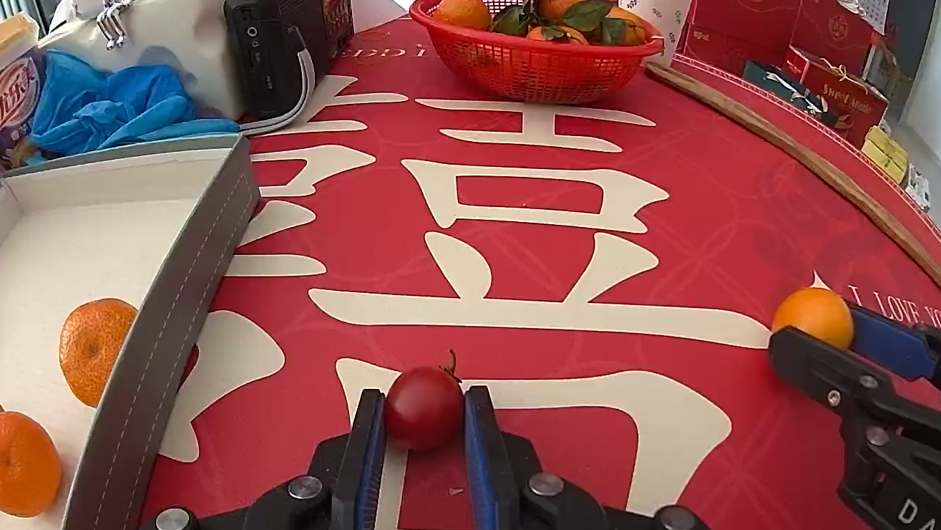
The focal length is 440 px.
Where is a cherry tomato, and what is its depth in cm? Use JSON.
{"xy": [423, 407], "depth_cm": 10.9}
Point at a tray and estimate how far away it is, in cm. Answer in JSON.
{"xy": [168, 349], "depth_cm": 12.6}
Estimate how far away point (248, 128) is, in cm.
23.7
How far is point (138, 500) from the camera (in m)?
0.10
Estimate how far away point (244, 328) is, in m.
0.15
